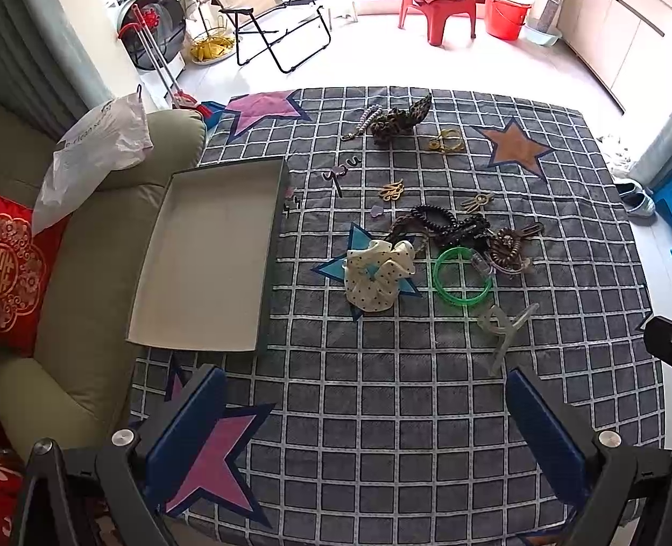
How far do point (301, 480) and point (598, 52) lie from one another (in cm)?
248.5

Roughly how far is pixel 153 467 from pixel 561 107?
0.81 m

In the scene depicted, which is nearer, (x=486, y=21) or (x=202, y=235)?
(x=202, y=235)

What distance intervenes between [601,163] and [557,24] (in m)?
2.24

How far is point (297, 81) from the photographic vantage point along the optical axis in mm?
1543

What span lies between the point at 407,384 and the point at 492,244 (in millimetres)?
216

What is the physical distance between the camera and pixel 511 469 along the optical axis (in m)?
0.30

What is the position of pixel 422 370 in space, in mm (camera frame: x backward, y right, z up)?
(-364, 98, -113)

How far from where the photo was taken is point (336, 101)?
58.3 centimetres

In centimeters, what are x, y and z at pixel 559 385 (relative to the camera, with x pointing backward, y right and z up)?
(-32.7, 27.4, -14.2)

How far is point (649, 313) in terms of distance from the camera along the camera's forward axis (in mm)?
331

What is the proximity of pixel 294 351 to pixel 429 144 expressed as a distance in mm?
385

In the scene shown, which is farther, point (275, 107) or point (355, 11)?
point (355, 11)

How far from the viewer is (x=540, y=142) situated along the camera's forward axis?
0.49 m

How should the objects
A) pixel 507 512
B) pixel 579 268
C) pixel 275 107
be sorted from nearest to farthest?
pixel 507 512, pixel 579 268, pixel 275 107

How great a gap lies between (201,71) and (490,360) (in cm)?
231.4

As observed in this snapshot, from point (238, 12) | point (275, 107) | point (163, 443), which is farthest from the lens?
point (238, 12)

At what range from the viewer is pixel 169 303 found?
43.8 cm

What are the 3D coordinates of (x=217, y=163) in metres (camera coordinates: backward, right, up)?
(-0.499, -0.197, 0.177)

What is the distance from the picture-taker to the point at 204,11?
1.51 m

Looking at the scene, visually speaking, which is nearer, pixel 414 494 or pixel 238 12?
pixel 414 494

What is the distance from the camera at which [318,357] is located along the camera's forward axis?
1.269 feet

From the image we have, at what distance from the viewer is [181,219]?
1.642 ft
